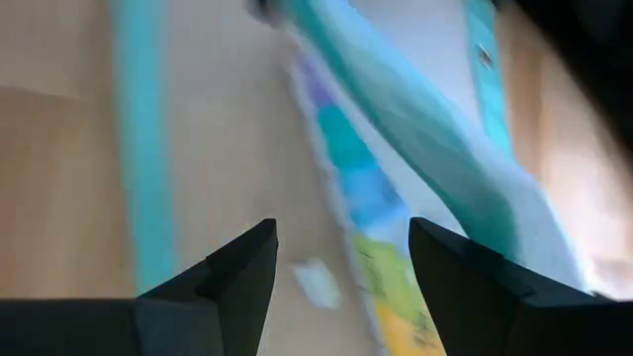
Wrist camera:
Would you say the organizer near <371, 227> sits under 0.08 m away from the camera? no
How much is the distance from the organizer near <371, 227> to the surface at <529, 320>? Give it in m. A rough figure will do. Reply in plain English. A string stretched from the organizer near <371, 227> to the surface at <529, 320> would measure 0.12 m.
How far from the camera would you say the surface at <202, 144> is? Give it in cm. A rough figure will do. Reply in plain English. Measured from the camera, the surface at <202, 144> is 15 cm away.
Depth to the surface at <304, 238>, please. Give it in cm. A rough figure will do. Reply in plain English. The camera is separated from the surface at <304, 238> by 17 cm.
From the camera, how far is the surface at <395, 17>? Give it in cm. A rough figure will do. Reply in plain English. The camera sees the surface at <395, 17> at a depth of 20 cm.
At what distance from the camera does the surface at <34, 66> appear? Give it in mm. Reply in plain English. Looking through the camera, the surface at <34, 66> is about 134 mm away.
